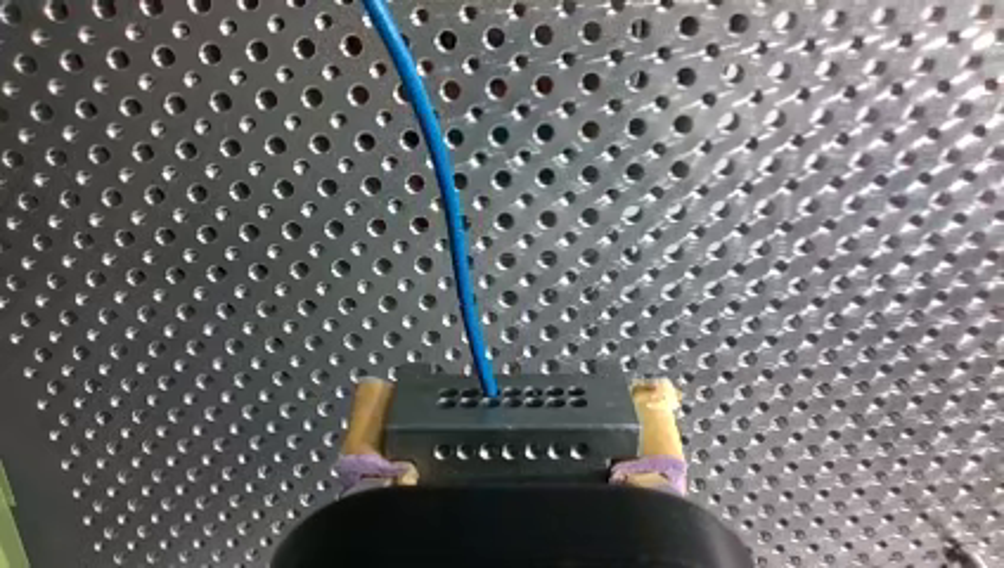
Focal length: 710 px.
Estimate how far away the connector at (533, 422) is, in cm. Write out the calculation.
Actual size ≈ 3.6 cm
Endpoints: (380, 422), (635, 422)
Apparent size = 635 − 380 = 255 px
Depth = focal length × actual size ÷ apparent size = 710 × 3.6 ÷ 255 = 10.0 cm
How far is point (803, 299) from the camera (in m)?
0.338
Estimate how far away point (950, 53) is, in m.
0.290
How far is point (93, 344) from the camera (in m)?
0.361
